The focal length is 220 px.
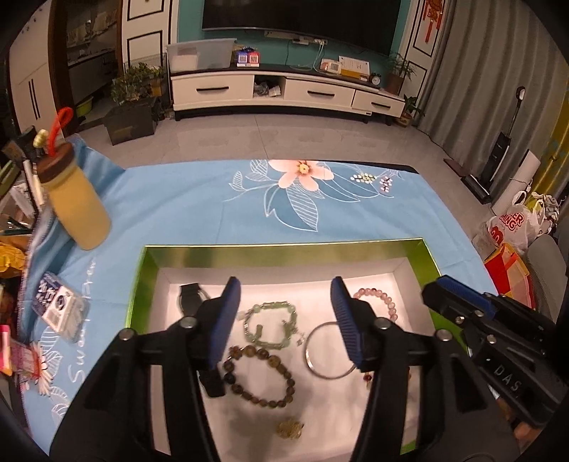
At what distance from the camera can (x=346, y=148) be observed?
1.418m

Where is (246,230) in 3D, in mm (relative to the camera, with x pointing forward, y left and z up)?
(276, 48, -6)

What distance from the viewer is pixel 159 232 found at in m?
0.253

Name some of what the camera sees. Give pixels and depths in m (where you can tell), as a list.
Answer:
- green-walled box (285, 254): 0.186 m
- silver bangle (329, 350)
- black watch (190, 295): 0.180 m
- dark bead bracelet (260, 377)
- blue-clothed desk (199, 199): 0.300 m
- green bead bracelet (270, 327)

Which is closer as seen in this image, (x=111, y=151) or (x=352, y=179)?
(x=352, y=179)

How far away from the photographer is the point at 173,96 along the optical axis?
1236mm

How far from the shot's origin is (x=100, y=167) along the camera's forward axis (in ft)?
0.828

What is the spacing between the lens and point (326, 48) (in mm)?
1429

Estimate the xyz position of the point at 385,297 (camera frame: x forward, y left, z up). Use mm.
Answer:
(228, -119, -85)

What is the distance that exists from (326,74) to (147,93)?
4.776ft

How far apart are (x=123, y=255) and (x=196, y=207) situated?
0.124 meters

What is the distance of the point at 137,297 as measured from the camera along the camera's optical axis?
134mm

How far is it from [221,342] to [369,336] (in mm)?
60

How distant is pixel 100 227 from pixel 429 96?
2968 mm

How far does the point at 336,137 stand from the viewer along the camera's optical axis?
1.505 m

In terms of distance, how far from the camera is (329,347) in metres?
0.190

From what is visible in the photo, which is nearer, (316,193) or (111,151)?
(316,193)

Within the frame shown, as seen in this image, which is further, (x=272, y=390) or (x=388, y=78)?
(x=388, y=78)
